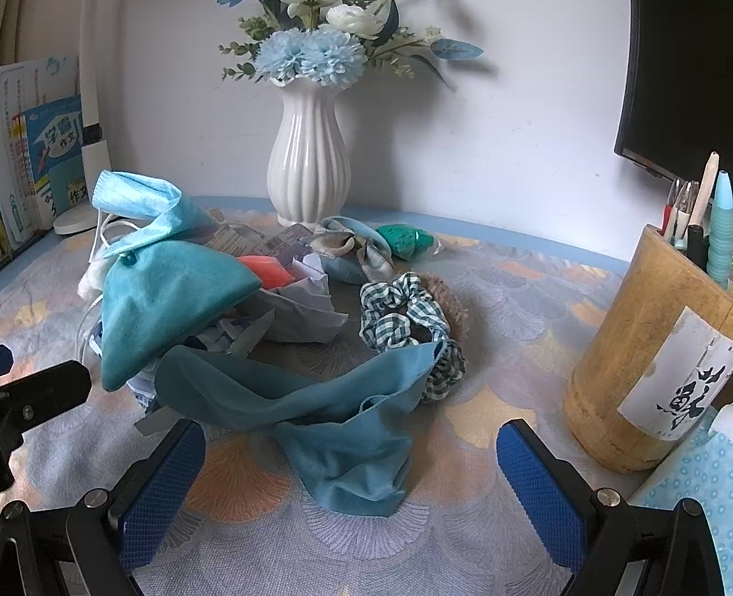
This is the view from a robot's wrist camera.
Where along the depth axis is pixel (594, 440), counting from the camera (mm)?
Around 158 mm

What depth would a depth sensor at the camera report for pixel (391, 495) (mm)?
Around 132 mm

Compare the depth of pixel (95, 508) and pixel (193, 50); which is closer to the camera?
Pixel (95, 508)

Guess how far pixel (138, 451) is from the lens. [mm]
Around 139 mm

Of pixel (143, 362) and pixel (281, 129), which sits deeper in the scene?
Pixel (281, 129)

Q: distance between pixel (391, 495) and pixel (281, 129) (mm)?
Around 343 mm

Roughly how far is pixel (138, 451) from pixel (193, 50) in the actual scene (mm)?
Around 498 mm

